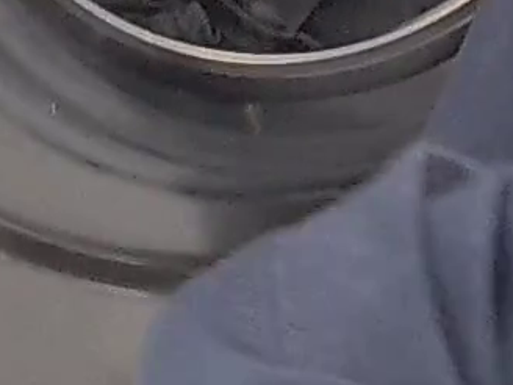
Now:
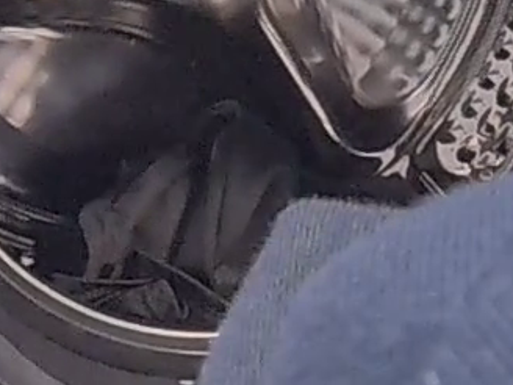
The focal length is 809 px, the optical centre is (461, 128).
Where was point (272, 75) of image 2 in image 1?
out of view
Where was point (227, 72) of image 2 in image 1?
out of view
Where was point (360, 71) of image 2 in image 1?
out of view
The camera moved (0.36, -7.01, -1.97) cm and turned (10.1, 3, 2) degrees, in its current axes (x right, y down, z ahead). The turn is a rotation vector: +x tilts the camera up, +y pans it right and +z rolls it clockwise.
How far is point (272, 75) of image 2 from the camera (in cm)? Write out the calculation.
Same point in image 1: out of view, so can't triangulate
Depth by eye ≈ 59.3 cm
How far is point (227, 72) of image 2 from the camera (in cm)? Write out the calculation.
Same point in image 1: out of view, so can't triangulate
Depth by eye ≈ 56.5 cm
